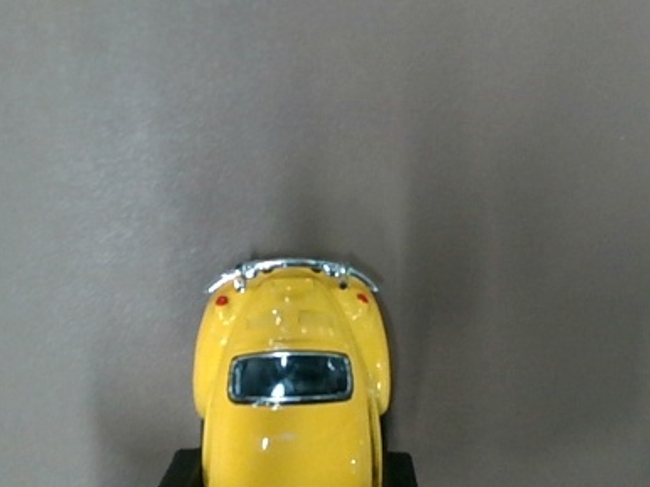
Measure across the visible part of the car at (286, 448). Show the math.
Physical span ~ 3.7 cm
Edge pixels: (202, 448), (381, 448)
Apparent span = 381 - 202 = 179 px
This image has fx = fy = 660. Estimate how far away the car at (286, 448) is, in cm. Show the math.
Distance from the camera = focal length * physical span / apparent span = 660 * 3.7 / 179 = 13.6 cm
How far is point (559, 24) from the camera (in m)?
0.17
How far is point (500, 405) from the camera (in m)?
0.17
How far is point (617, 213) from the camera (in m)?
0.17
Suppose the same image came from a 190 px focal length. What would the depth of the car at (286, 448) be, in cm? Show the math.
Distance from the camera = focal length * physical span / apparent span = 190 * 3.7 / 179 = 3.9 cm
